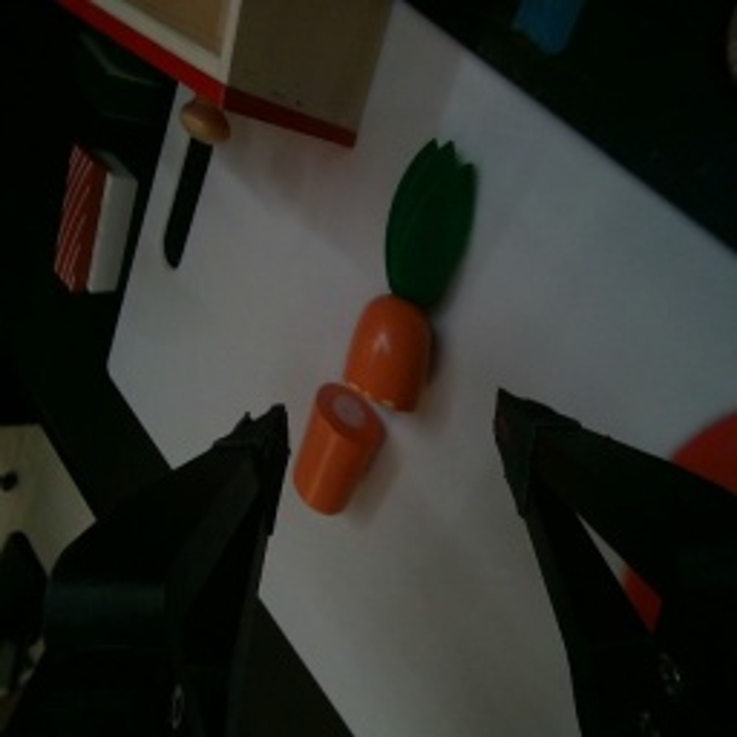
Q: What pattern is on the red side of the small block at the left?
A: It has thin, light diagonal stripes.
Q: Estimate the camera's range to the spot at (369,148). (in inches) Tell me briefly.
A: Relative to the camera, the spot at (369,148) sits at a depth of 9.1 inches.
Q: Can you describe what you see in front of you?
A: I see a toy carrot with a green leafy top, split into two orange pieces on a white surface. A wooden box with red trim and a dark knife-shaped object are near the top, and a small red and white block sits off to the left. My two black gripper fingers are in the foreground, with something round and red partly visible on the right.
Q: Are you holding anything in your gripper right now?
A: No, my gripper is open and nothing is between its fingers.
